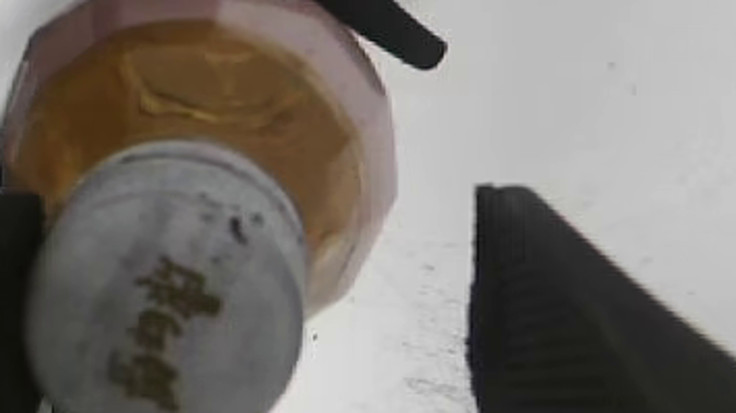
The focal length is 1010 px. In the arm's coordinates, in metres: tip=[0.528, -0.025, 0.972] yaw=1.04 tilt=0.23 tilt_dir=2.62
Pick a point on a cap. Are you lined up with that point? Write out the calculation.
Cap: pixel (168, 316)
Spot straight below the gripper: (265, 270)
Error right in the picture: about -0.010 m
Error up in the picture: about 0.003 m
Picture right, in the arm's axes = (cos(yaw), sin(yaw)) = (cos(1.04), sin(1.04)) = (0.506, 0.862)
Picture up, in the arm's axes = (-sin(yaw), cos(yaw)) = (-0.862, 0.506)
Move = error right * picture right + error up * picture up = -0.010 * (0.506, 0.862) + 0.003 * (-0.862, 0.506) = (-0.008, -0.007) m
Goal = tip + move = (0.528, -0.025) + (-0.008, -0.007) = (0.520, -0.032) m
Length of the move = sqrt((-0.008)^2 + (-0.007)^2) = 0.011 m
Lined up (within 0.02 m)? 0.011 < 0.02, so yes
